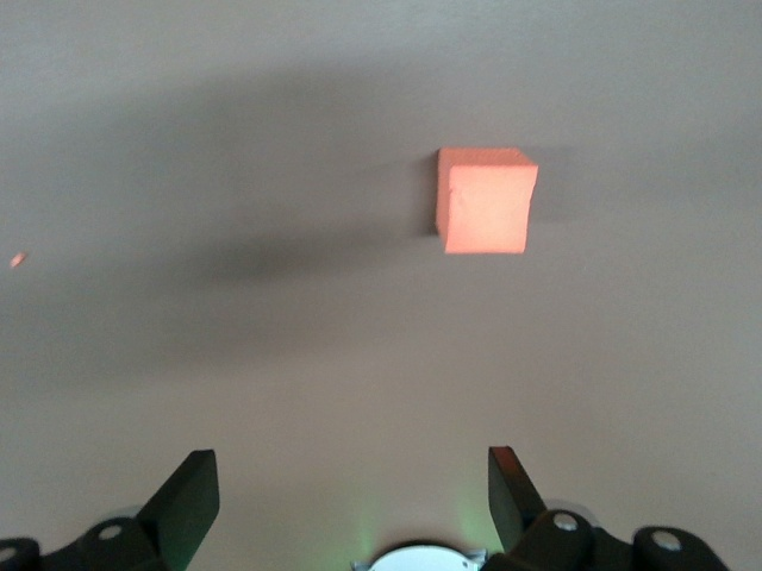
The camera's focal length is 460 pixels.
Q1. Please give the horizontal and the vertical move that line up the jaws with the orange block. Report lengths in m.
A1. Right 0.082 m, then up 0.102 m.

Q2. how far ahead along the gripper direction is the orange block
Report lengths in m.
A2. 0.171 m.

